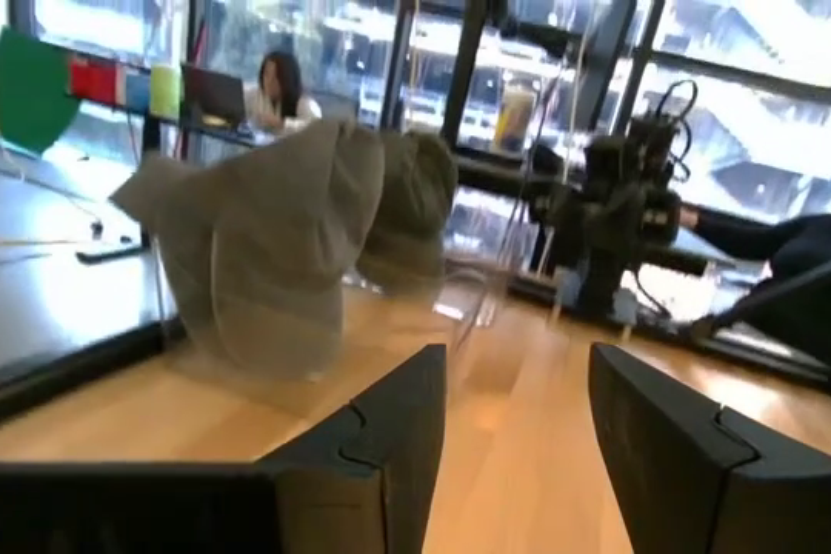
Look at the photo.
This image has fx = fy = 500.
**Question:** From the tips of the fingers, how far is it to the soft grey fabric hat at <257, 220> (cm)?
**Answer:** 30.0 cm

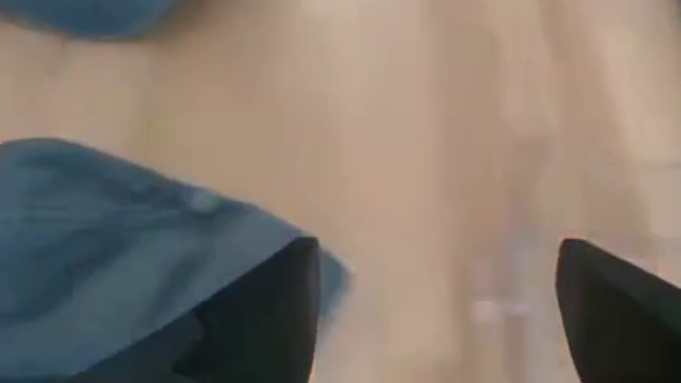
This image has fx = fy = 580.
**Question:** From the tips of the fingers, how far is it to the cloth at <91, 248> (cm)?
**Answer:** 21.0 cm

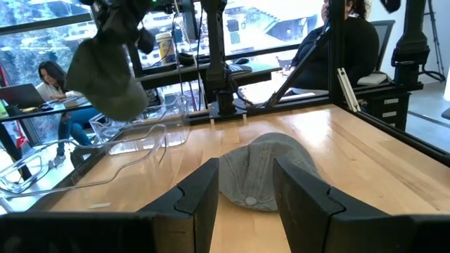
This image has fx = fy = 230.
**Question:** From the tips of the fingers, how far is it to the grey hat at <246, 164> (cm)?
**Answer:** 28.1 cm

